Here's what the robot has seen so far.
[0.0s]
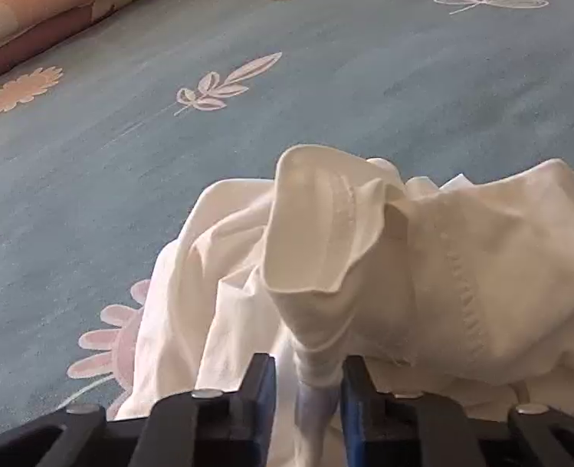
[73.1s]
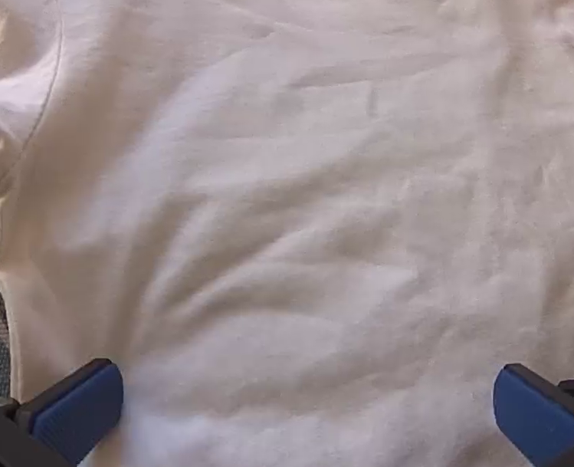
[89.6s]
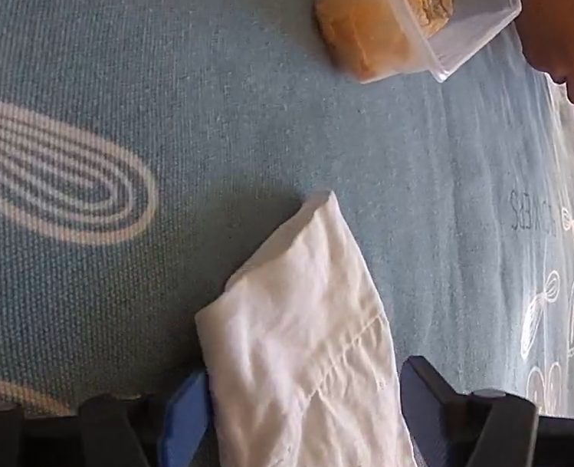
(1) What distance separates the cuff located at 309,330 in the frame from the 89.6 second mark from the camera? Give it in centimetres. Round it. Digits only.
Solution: 16
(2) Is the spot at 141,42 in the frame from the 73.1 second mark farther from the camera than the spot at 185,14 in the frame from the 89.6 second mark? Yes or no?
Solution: yes
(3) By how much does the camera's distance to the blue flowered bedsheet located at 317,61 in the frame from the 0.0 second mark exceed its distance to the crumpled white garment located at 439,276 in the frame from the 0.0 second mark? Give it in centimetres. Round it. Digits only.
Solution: 37
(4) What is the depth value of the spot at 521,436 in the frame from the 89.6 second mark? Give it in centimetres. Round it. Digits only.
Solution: 8
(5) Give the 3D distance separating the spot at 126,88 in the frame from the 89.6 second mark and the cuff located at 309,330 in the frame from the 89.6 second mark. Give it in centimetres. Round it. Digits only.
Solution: 8
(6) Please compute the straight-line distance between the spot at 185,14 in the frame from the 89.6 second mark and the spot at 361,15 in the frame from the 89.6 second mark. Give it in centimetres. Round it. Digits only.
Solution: 7
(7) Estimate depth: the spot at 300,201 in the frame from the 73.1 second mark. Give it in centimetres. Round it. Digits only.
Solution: 19
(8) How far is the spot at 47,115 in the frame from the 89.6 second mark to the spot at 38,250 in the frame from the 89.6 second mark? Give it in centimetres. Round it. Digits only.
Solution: 3
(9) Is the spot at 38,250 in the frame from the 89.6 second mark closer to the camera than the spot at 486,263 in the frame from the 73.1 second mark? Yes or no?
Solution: yes
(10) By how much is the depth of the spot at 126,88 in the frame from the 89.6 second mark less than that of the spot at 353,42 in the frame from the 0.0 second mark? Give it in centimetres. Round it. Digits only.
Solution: 41
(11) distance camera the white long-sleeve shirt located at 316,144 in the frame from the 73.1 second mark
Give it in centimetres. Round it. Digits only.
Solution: 21
